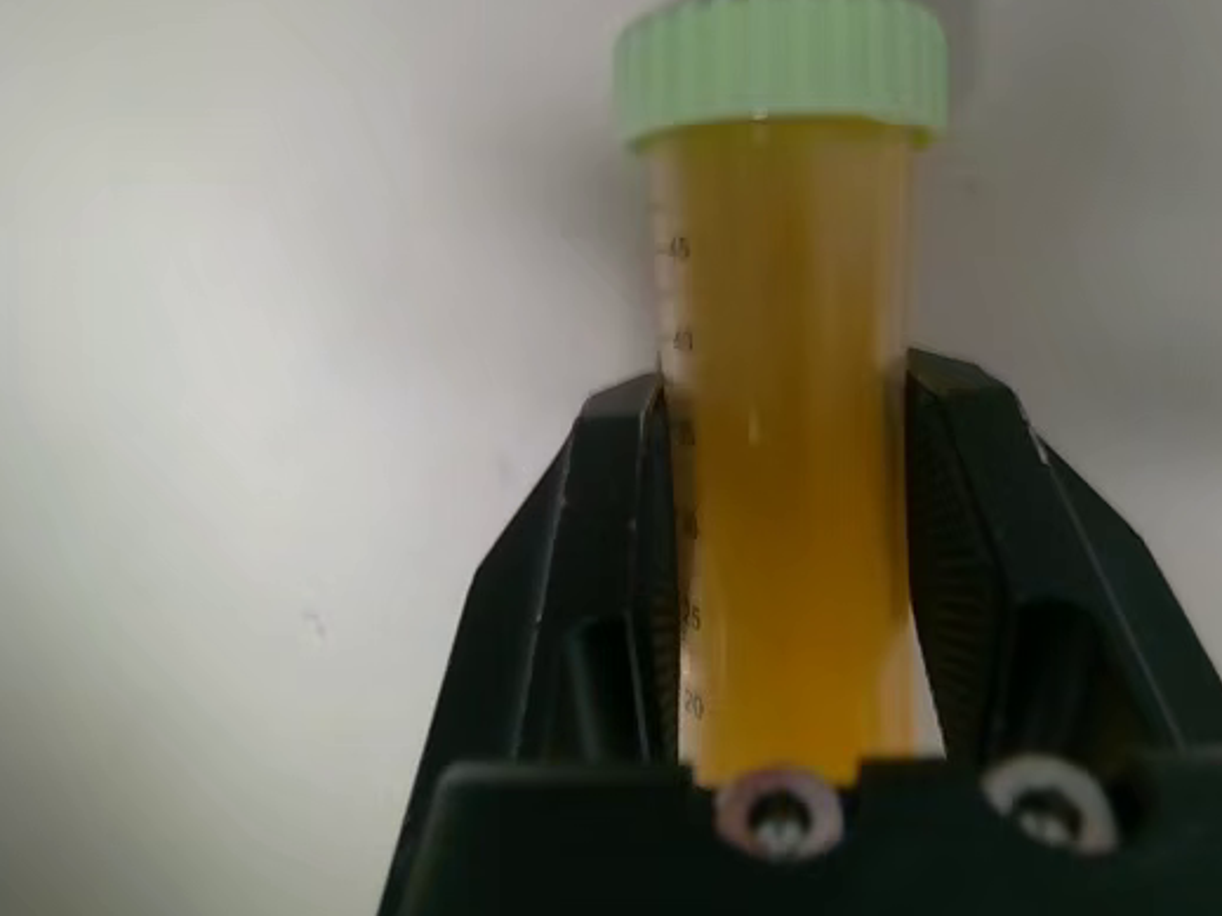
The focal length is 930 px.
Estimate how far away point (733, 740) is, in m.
0.09
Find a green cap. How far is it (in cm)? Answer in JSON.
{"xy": [766, 50], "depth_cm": 7.9}
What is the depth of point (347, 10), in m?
0.12
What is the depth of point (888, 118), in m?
0.08
